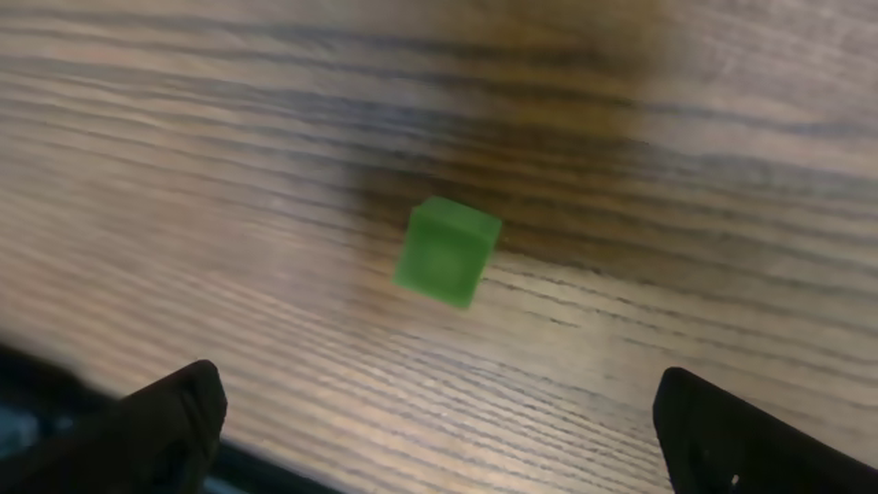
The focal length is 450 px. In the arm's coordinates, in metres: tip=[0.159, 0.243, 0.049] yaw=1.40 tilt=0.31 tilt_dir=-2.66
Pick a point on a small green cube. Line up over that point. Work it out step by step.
Small green cube: at (449, 253)
Going straight down, the gripper lands at: (475, 289)
Offset right in the image ≈ -0.006 m
Offset up in the image ≈ 0.020 m
Image right, in the arm's axes = (cos(yaw), sin(yaw)) = (cos(1.40), sin(1.40)) = (0.170, 0.985)
Image up, in the arm's axes = (-sin(yaw), cos(yaw)) = (-0.985, 0.170)
Move = offset right × image right + offset up × image up = -0.006 × (0.170, 0.985) + 0.020 × (-0.985, 0.170) = (-0.021, -0.003) m
Target = tip + move = (0.159, 0.243) + (-0.021, -0.003) = (0.138, 0.240) m
Distance to move = √((-0.021)² + (-0.003)²) = 0.021 m
Lined up before moving (within 0.02 m)? 0.021 ≥ 0.02, so no
